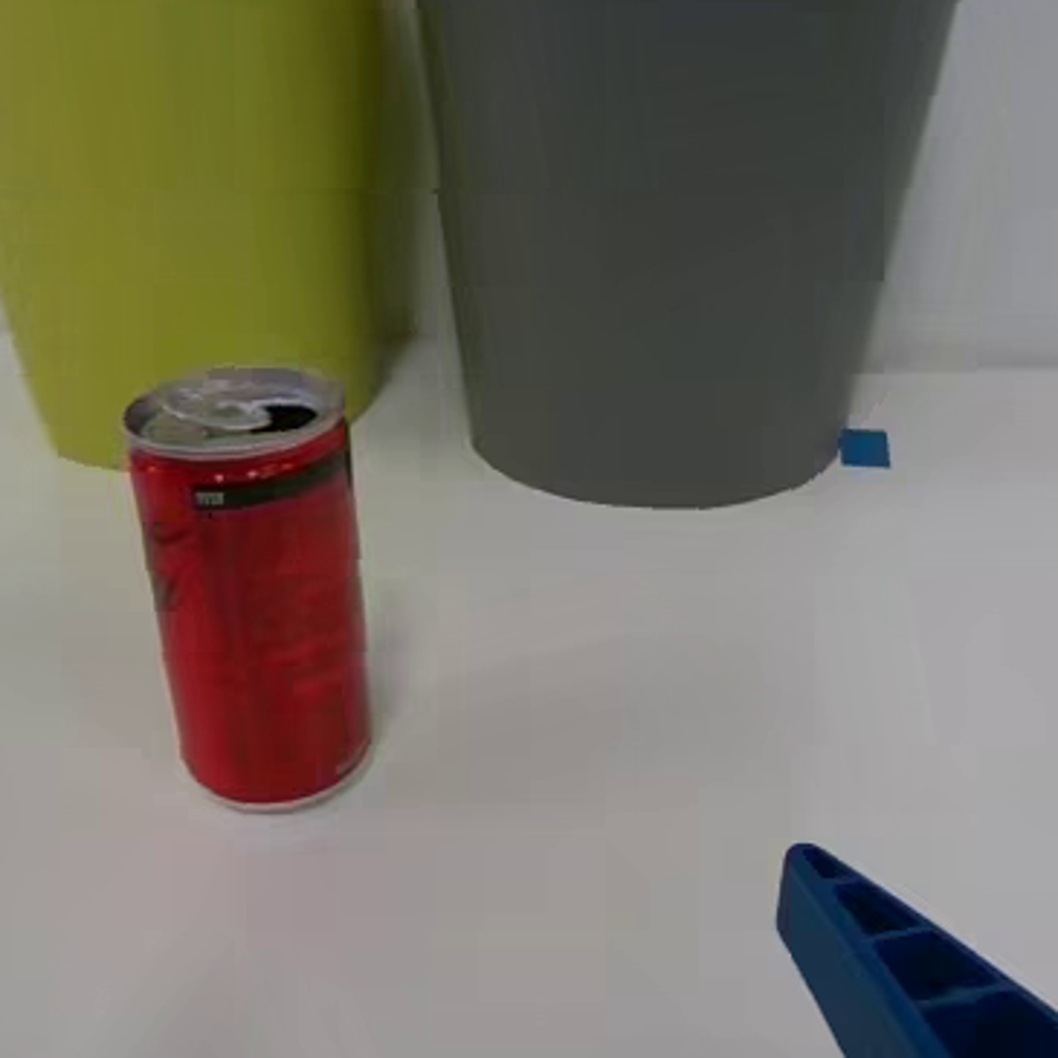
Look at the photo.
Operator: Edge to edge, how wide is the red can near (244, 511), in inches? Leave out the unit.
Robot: 1.9
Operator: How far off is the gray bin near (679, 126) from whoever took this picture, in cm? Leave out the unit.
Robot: 35.1
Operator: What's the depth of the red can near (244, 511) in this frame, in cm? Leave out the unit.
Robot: 24.8
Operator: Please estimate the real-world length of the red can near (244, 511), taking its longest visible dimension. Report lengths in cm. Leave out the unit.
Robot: 11.0
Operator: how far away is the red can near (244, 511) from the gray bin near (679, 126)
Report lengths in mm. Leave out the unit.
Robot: 203
